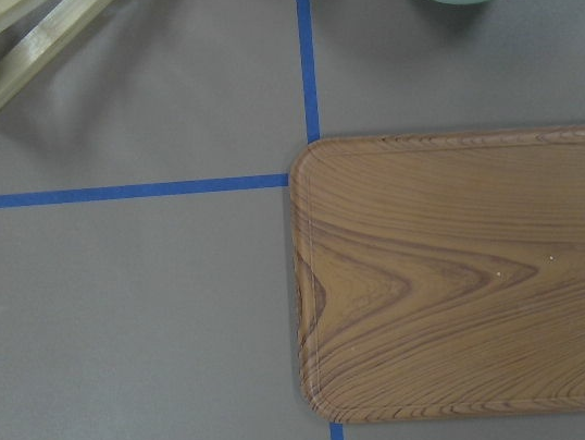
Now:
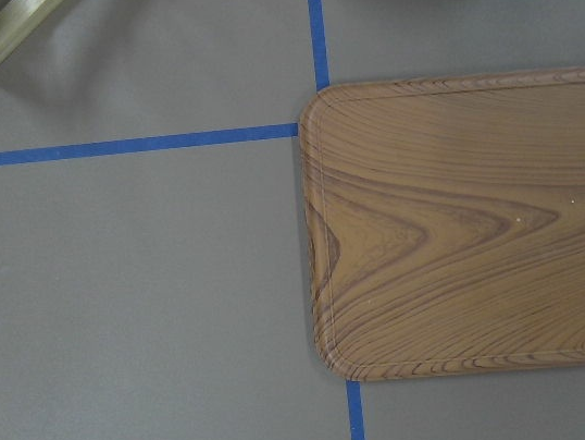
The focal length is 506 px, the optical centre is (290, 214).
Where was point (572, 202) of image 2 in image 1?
[550, 257]
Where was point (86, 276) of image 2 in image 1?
[81, 317]
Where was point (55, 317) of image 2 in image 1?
[51, 356]
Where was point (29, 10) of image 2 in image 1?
[29, 60]
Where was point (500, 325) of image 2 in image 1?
[478, 374]
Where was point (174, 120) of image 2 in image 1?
[169, 168]
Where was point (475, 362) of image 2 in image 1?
[453, 408]
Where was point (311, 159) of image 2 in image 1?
[300, 210]
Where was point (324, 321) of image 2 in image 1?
[309, 367]
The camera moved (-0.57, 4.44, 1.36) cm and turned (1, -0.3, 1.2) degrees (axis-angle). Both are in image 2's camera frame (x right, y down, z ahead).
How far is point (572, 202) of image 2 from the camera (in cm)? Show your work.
Same point in image 1: (550, 257)
Lens distortion: small
With the camera's turn undone = (550, 257) rotated by (-1, 0.3, -1.2) degrees = (555, 261)
Shift in y = 261 - 202 = 59 px
Pixels from centre = 261 - 214 = 47 px
Depth = (focal length · move down - pixels from centre · move ahead) / shift = (506 · 4.44 - 47 · 1.36) / 59 = (2246.64 - 63.92) / 59 = 2182.72 / 59 = 37.0 cm
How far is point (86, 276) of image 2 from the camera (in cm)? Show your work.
Same point in image 1: (81, 317)
Lens distortion: small
With the camera's turn undone = (81, 317) rotated by (-1, 0.3, -1.2) degrees = (86, 330)
Shift in y = 330 - 276 = 54 px
Pixels from centre = 330 - 214 = 116 px
Depth = (focal length · move down - pixels from centre · move ahead) / shift = (506 · 4.44 - 116 · 1.36) / 54 = (2246.64 - 157.76) / 54 = 2088.88 / 54 = 38.7 cm
